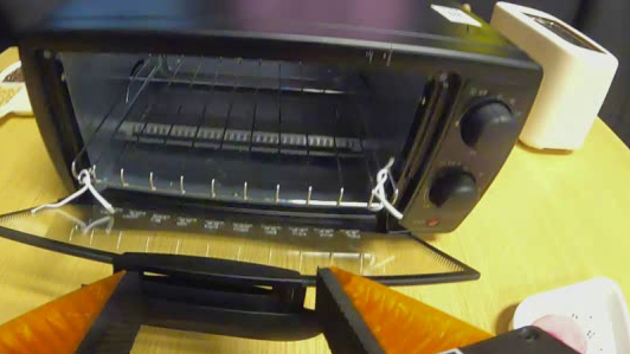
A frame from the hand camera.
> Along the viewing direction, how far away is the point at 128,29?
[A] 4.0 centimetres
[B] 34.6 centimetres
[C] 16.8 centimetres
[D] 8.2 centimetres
C
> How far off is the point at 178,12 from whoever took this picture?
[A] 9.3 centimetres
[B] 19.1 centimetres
B
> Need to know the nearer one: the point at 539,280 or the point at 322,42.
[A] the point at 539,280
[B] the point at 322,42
B
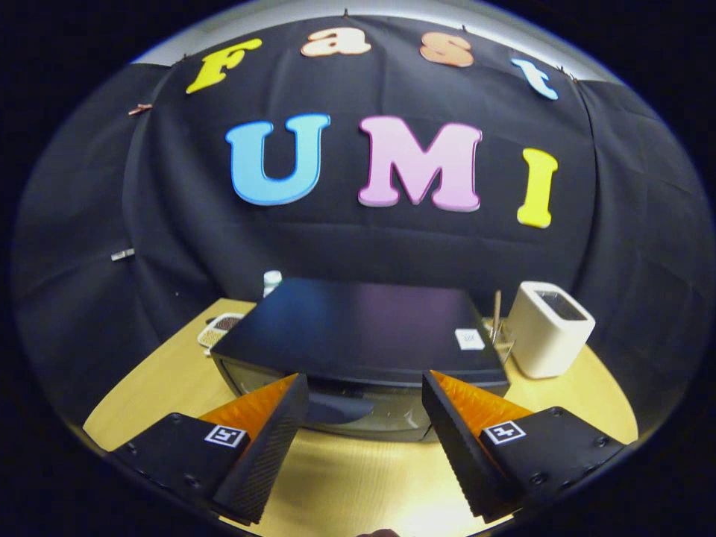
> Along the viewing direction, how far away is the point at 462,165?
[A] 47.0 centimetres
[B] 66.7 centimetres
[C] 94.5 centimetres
B
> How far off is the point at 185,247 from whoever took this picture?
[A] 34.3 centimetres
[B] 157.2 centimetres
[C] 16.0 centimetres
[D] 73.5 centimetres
D
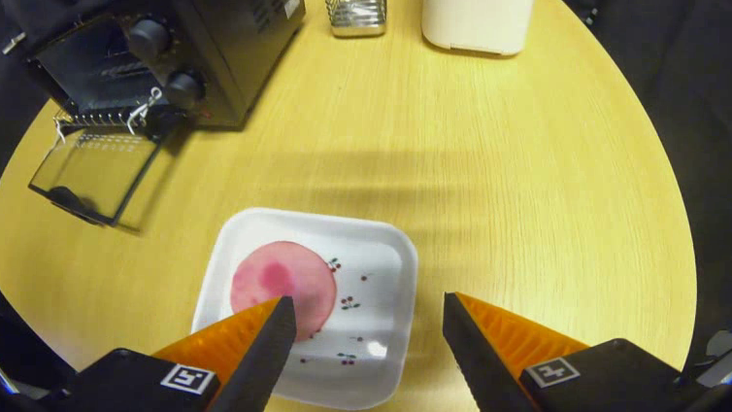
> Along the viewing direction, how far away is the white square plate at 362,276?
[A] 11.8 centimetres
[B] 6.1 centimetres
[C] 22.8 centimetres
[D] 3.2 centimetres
C
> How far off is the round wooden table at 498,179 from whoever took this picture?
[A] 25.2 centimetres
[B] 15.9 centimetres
A
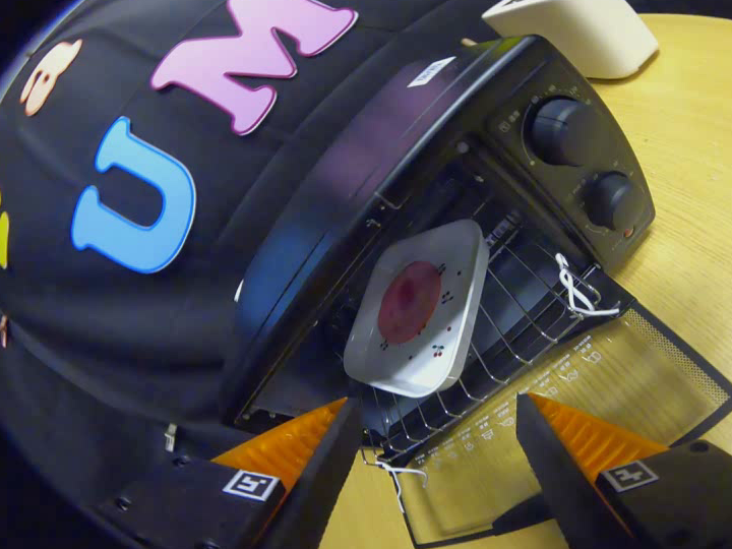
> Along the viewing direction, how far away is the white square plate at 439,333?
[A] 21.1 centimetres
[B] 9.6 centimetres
A
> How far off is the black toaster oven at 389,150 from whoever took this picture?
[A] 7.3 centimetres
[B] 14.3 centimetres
B
